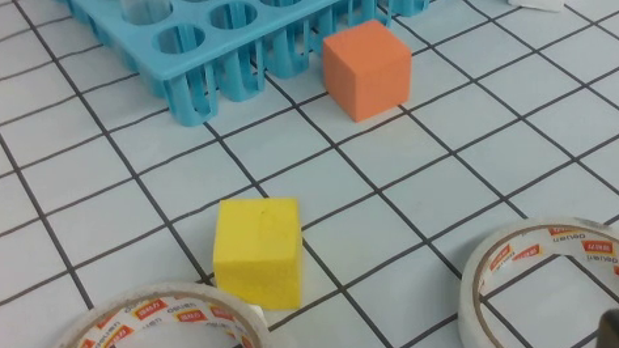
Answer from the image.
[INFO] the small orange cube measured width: 2.0 in
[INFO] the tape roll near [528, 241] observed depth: 13.9 in
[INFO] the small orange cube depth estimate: 16.2 in
